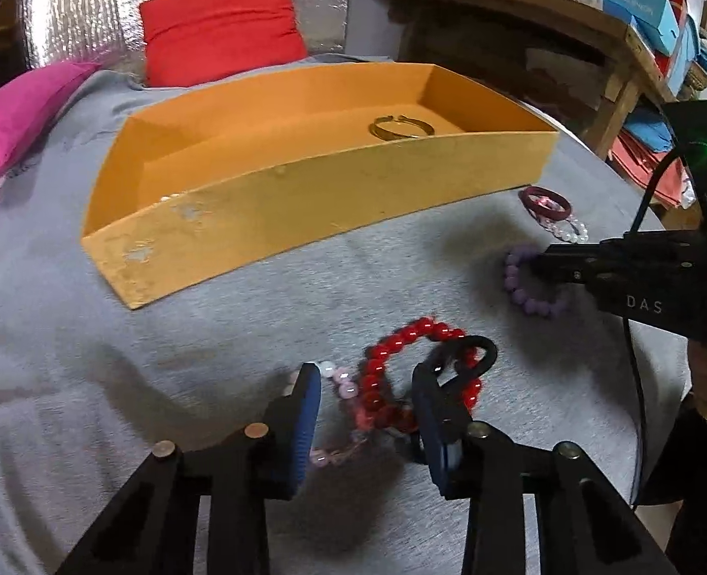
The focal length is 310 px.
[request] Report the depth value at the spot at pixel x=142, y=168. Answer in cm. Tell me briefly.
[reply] The spot at pixel x=142, y=168 sits 24cm from the camera.
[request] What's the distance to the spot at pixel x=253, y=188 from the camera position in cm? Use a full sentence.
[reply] From the viewpoint of this photo, the spot at pixel x=253, y=188 is 14cm away.
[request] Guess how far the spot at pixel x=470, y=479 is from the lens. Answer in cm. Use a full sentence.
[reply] Along the camera's viewing axis, the spot at pixel x=470, y=479 is 6cm out.
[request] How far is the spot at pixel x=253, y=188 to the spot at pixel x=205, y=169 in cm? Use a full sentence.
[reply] The segment joining the spot at pixel x=253, y=188 and the spot at pixel x=205, y=169 has a length of 14cm.
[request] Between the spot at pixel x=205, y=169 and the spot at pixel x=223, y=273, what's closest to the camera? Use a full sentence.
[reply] Between the spot at pixel x=205, y=169 and the spot at pixel x=223, y=273, the one that comes first in depth is the spot at pixel x=223, y=273.
